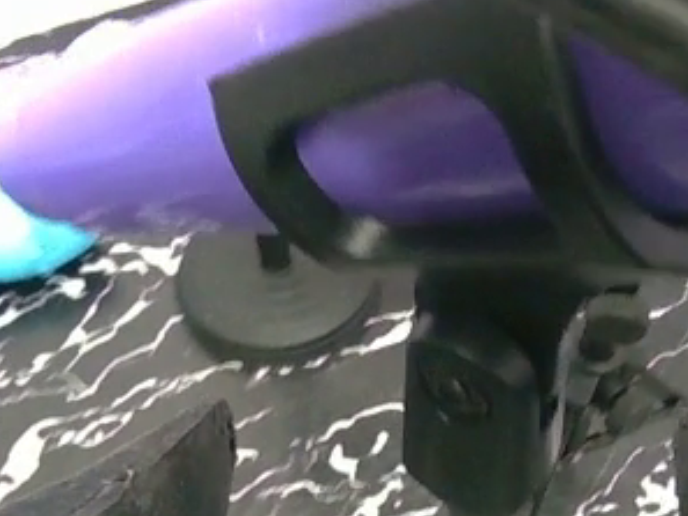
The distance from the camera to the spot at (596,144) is 7.4 centimetres.
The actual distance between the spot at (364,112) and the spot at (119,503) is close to 5.2 centimetres.
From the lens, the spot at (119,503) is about 10.4 centimetres away.
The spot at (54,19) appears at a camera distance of 67.7 centimetres.
